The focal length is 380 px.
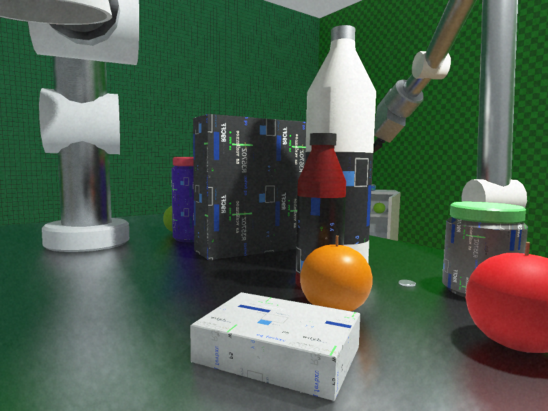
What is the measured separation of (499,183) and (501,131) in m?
0.07

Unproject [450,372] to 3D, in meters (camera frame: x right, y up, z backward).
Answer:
(0.121, -0.115, -0.258)

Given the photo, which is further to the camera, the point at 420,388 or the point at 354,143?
the point at 354,143

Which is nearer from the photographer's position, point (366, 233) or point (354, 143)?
point (354, 143)

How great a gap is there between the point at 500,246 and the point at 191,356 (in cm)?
31.5

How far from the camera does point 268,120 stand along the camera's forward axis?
56.2 centimetres

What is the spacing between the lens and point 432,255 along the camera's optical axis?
23.20 inches

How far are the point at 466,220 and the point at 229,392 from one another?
0.30 metres

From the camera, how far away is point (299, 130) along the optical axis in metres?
0.59

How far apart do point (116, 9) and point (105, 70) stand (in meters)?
0.24

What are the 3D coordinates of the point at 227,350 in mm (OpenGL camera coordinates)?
(-31, -97, -252)

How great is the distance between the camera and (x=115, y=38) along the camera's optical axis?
421mm

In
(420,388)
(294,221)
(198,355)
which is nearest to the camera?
(420,388)

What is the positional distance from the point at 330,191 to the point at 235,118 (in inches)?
8.08

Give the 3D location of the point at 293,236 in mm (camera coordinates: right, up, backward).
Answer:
(32, -50, -608)

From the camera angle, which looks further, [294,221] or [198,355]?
[294,221]

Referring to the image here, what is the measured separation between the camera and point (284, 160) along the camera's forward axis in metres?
0.58

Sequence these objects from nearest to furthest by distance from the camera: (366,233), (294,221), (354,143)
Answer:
(354,143) → (366,233) → (294,221)

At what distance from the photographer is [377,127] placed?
0.90 meters

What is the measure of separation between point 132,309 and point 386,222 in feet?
6.88

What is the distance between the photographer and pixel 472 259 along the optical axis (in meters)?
0.39

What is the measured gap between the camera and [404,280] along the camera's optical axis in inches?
17.84

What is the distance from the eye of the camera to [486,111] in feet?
1.63
